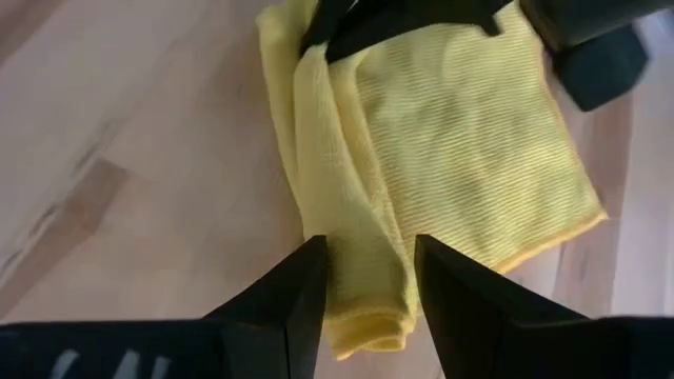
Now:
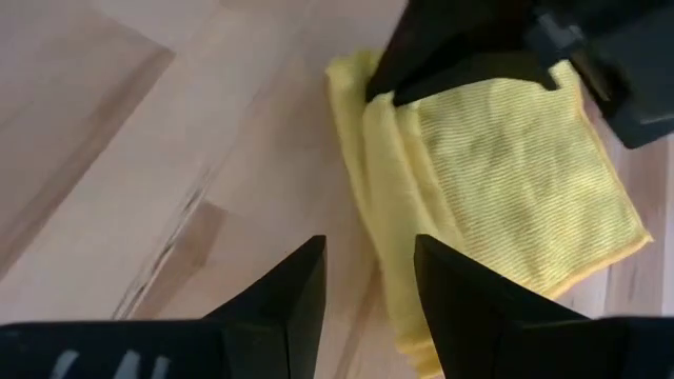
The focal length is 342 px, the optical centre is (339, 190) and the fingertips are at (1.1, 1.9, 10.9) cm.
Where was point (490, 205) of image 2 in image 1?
[435, 176]
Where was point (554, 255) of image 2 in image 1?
[503, 230]
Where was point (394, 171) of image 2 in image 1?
[322, 131]
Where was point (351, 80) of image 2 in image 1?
[283, 31]
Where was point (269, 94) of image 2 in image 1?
[187, 46]
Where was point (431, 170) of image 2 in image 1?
[368, 134]
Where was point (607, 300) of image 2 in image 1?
[558, 278]
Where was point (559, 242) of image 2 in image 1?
[510, 217]
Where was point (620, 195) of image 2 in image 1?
[578, 170]
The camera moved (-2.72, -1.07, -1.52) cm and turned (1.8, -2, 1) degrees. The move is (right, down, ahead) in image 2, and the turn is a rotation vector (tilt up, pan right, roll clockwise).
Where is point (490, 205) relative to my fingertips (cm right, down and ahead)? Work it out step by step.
In image 1: (435, 176)
Lens distortion: small
With the camera's turn undone = (435, 176) rotated by (-1.8, 2, -1) degrees = (448, 185)
Shift in x = 448 - 490 = -42 px
Pixels from centre = 448 - 339 = 109 px
Depth = (focal length * move right - pixels from centre * move ahead) / shift = (342 * (-2.72) - 109 * (-1.52)) / (-42) = (-930.24 - (-165.68)) / (-42) = -764.56 / (-42) = 18.2 cm
Right of the camera = (x - centre x) * depth / focal length = (490 - 339) * 18.2 / 342 = 8.0 cm
Down from the camera = (y - centre y) * depth / focal length = (205 - 190) * 18.2 / 342 = 0.8 cm
Offset = (right, down, depth) - fingertips = (8.0, 0.8, 18.2) - (1.1, 1.9, 10.9) = (6.9, -1.1, 7.3) cm
Between the fingers? no
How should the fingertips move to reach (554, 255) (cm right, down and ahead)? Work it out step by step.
In image 1: (503, 230)
Lens distortion: small
With the camera's turn undone = (503, 230) rotated by (-1.8, 2, -1) degrees = (519, 239)
Shift in x = 519 - 554 = -35 px
Pixels from centre = 519 - 339 = 180 px
Depth = (focal length * move right - pixels from centre * move ahead) / shift = (342 * (-2.72) - 180 * (-1.52)) / (-35) = (-930.24 - (-273.6)) / (-35) = -656.64 / (-35) = 18.8 cm
Right of the camera ≈ 12.0 cm
Down from the camera ≈ 3.6 cm
Offset = (right, down, depth) - fingertips = (12.0, 3.6, 18.8) - (1.1, 1.9, 10.9) = (10.9, 1.7, 7.9) cm
Between the fingers? no
